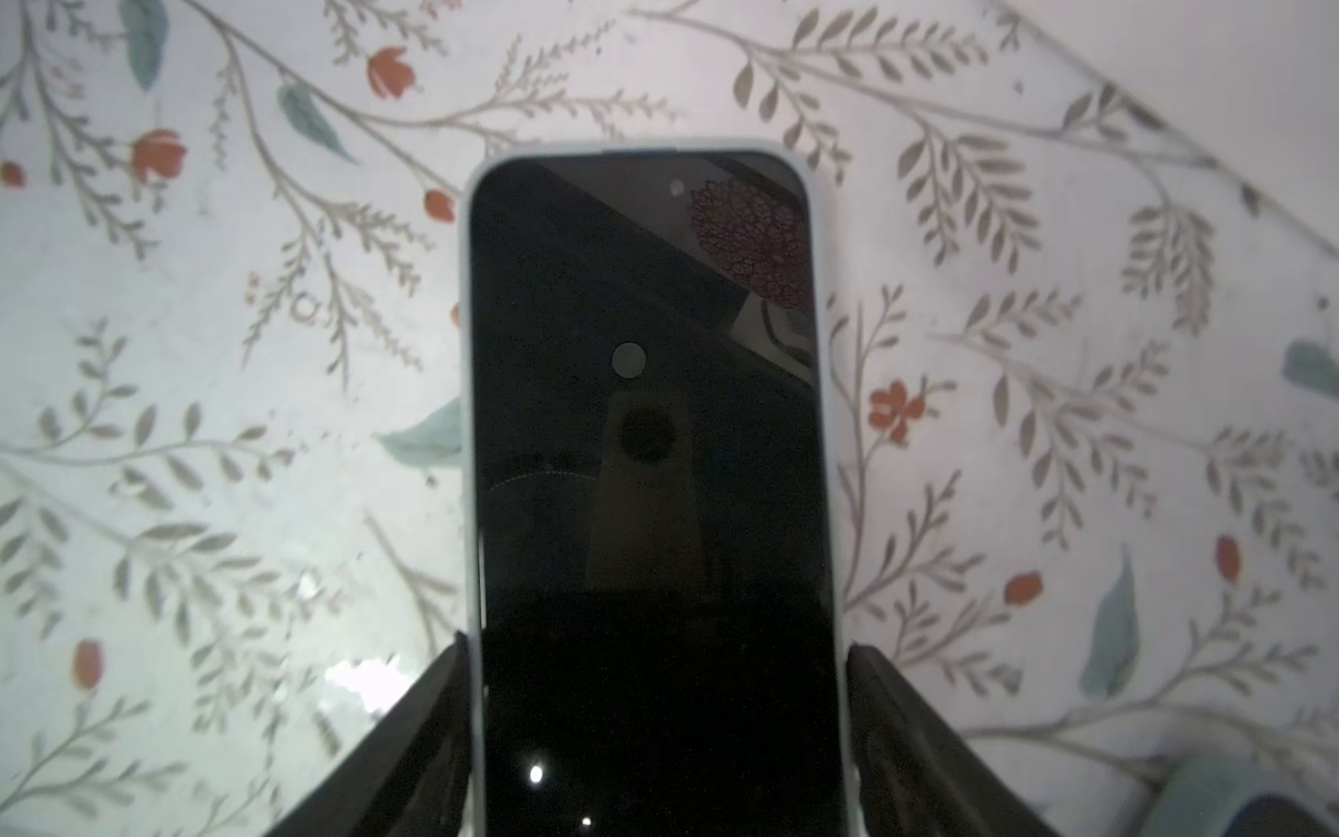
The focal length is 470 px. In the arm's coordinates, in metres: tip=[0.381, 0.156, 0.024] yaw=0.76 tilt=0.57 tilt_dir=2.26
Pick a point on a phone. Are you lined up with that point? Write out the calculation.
Phone: pixel (662, 699)
Going straight down, the gripper lands at: (667, 675)
Gap right in the image ~ -0.001 m
Gap up in the image ~ -0.004 m
Image right, in the arm's axes = (cos(yaw), sin(yaw)) = (cos(0.76), sin(0.76)) = (0.725, 0.689)
Image up, in the arm's axes = (-sin(yaw), cos(yaw)) = (-0.689, 0.725)
Move = gap right * image right + gap up * image up = -0.001 * (0.725, 0.689) + (-0.004) * (-0.689, 0.725) = (0.002, -0.004) m
Target = tip + move = (0.381, 0.156) + (0.002, -0.004) = (0.383, 0.152) m
Distance to move = sqrt(0.002**2 + (-0.004)**2) = 0.004 m
Lined up (within 0.02 m)? 0.004 < 0.02, so yes
